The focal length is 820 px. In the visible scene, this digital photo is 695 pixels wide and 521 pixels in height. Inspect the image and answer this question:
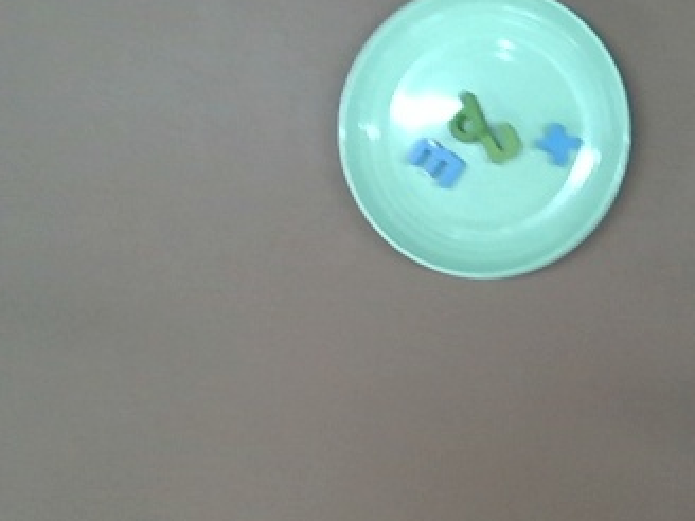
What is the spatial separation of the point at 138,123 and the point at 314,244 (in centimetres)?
16.2

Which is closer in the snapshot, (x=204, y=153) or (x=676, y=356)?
(x=676, y=356)

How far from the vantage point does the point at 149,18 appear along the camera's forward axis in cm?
63.8

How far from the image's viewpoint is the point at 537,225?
57.4 centimetres

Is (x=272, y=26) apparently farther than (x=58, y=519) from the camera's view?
No

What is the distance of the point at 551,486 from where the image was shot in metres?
0.605

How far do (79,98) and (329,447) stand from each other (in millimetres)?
328

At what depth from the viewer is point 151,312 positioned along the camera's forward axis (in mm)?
665

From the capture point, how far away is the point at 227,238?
643 mm

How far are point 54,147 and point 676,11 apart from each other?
472 millimetres

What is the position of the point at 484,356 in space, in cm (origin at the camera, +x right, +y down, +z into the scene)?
(10.3, 7.2, 60.6)

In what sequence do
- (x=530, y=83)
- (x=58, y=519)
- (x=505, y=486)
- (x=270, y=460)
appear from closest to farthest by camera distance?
1. (x=530, y=83)
2. (x=505, y=486)
3. (x=270, y=460)
4. (x=58, y=519)

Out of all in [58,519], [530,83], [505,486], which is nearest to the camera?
[530,83]

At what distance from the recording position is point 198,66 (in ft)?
2.077

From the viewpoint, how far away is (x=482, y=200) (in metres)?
0.587

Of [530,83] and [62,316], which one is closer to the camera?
[530,83]

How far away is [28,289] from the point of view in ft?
2.256

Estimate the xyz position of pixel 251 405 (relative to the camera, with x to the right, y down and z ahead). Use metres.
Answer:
(-0.074, 0.115, 0.655)

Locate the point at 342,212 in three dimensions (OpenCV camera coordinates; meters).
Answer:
(-0.002, -0.035, 0.620)

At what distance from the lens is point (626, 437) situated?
1.927ft

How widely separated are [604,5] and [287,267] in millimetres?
297

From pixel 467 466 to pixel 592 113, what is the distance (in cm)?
27.9

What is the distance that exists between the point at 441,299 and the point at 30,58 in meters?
0.362
